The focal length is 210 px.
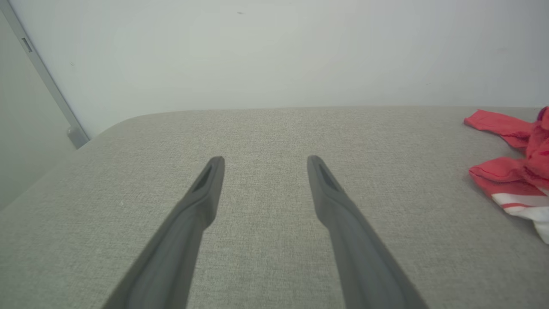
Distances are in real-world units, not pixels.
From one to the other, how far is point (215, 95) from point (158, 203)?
44.9 centimetres

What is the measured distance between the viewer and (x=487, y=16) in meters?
0.442

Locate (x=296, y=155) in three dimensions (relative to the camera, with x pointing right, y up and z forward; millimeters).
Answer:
(31, -8, 270)

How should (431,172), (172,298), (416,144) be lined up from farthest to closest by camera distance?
(416,144) > (431,172) > (172,298)

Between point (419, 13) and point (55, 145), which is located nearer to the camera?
point (419, 13)

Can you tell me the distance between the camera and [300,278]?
0.510ft

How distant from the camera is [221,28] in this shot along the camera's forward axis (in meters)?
0.508

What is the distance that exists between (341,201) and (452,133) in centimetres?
31.8

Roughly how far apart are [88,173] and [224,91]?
1.297 feet

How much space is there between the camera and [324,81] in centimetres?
56.3

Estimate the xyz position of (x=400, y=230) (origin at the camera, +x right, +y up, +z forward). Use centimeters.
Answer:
(11.2, -7.1, 17.8)

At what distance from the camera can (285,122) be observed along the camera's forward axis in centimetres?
36.0

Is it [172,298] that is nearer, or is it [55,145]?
[172,298]

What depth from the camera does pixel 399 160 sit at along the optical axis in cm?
24.9

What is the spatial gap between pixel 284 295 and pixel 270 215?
0.221ft

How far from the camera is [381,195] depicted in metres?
0.209

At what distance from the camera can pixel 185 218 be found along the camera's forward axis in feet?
0.228

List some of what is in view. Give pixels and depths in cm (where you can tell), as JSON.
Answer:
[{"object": "metal post", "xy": [43, 73], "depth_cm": 58.5}, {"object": "garment", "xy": [510, 180]}, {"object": "pale wall", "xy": [274, 52], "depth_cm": 53.0}]
